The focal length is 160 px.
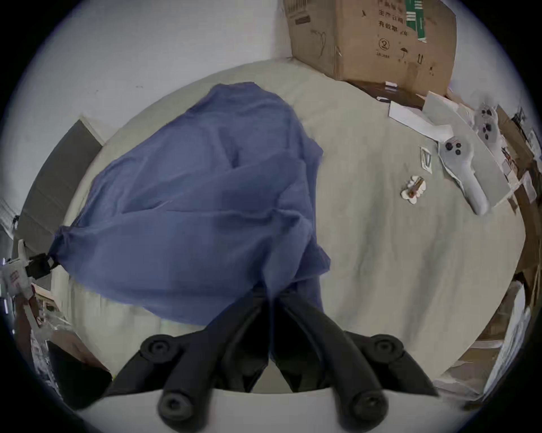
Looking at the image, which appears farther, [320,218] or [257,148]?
[257,148]

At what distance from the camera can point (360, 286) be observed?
0.342 ft

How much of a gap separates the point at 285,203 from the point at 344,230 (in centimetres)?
5.7

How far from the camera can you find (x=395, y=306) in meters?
0.089

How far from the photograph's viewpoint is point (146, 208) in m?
0.175

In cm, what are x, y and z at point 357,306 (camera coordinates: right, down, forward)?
(6.5, 6.8, 9.8)

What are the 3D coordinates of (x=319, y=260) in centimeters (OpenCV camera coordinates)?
(3.7, 3.4, 11.8)

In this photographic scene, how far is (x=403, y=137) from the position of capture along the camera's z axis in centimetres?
17.1

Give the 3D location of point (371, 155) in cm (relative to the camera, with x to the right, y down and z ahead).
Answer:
(12.2, -7.5, 16.2)

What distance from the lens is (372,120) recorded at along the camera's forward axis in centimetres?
19.7

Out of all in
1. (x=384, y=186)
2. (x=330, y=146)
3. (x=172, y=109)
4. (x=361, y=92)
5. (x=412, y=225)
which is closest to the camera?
(x=412, y=225)

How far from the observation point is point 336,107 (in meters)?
0.224

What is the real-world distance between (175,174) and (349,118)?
0.275m

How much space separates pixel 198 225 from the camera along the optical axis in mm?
148

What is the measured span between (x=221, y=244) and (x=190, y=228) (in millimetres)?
41

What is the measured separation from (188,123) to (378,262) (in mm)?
363

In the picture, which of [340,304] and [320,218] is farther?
[320,218]

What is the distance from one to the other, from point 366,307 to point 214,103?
0.401m

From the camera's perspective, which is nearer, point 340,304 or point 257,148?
point 340,304

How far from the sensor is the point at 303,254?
0.397 ft

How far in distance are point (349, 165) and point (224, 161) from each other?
148 mm

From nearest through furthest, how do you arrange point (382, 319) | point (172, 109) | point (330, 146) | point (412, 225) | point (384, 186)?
point (382, 319) < point (412, 225) < point (384, 186) < point (330, 146) < point (172, 109)

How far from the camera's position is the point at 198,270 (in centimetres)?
13.0
